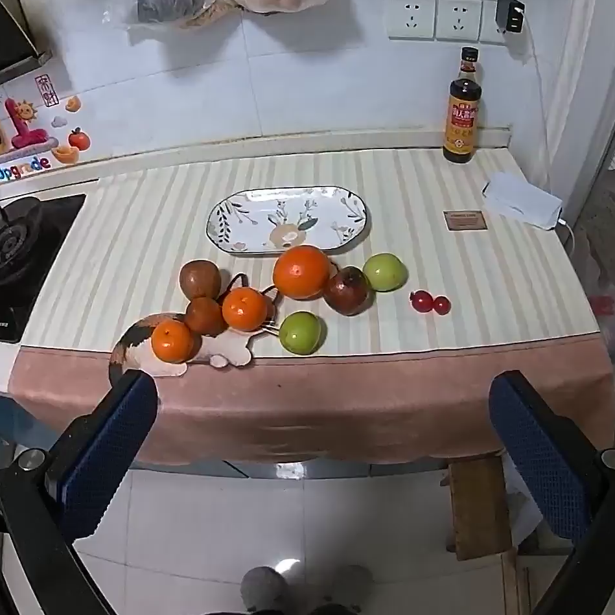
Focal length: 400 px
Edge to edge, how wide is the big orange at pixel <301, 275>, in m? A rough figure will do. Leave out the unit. 0.08
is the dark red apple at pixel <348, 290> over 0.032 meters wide yes
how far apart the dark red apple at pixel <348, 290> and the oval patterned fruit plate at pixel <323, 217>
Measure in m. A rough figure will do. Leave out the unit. 0.20
